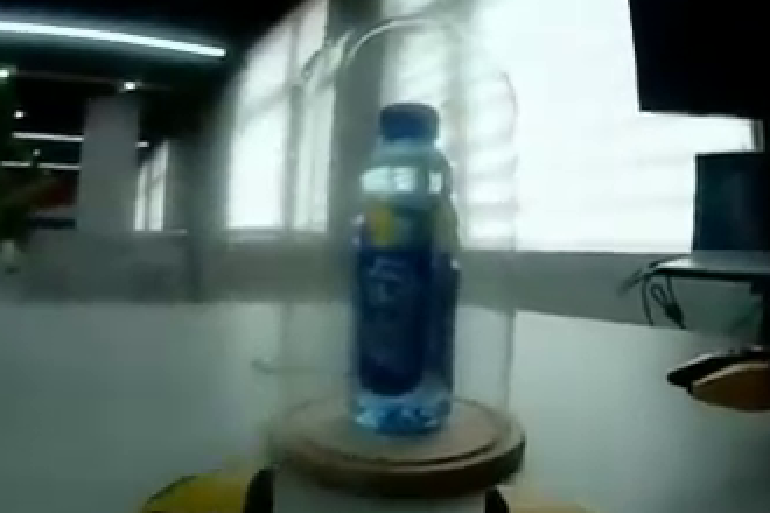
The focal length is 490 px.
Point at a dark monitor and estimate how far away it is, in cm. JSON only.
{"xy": [733, 40], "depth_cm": 77.0}
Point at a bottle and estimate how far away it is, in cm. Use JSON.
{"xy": [407, 218], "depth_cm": 29.6}
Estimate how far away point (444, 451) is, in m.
0.277
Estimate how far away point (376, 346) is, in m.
0.303
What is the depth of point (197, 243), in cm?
110.6
